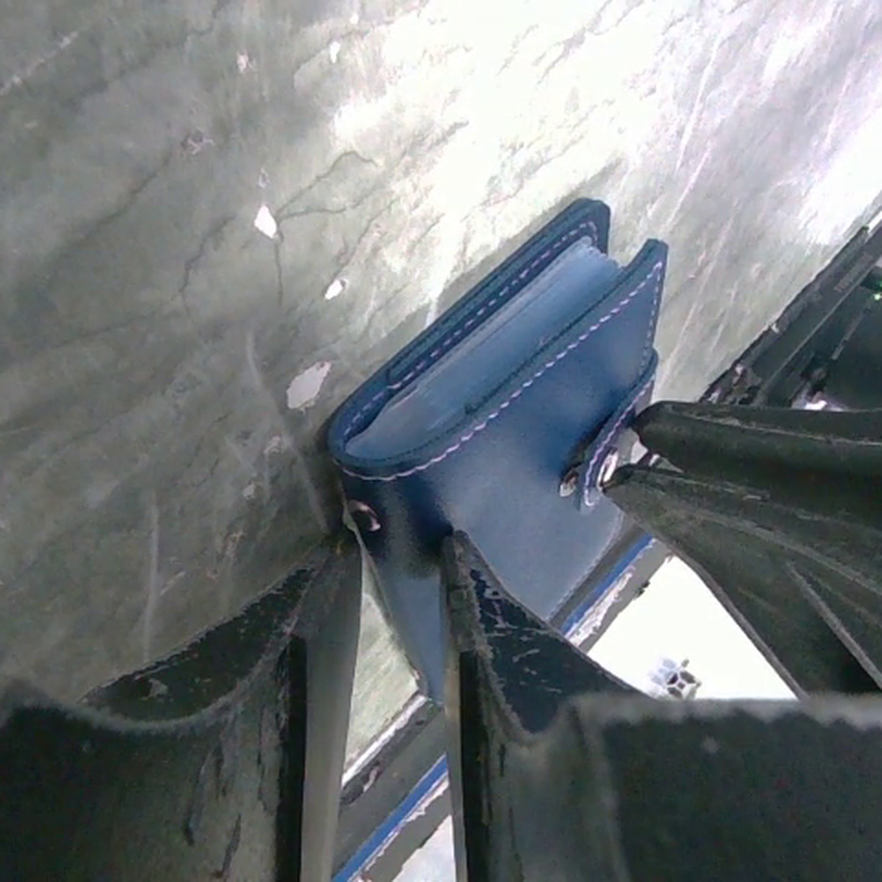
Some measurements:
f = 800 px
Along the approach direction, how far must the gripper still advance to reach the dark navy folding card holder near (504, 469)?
0.8 cm

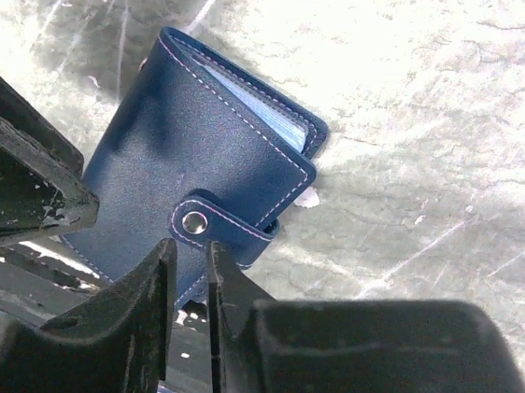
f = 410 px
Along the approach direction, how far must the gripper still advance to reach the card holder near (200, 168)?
2.7 cm

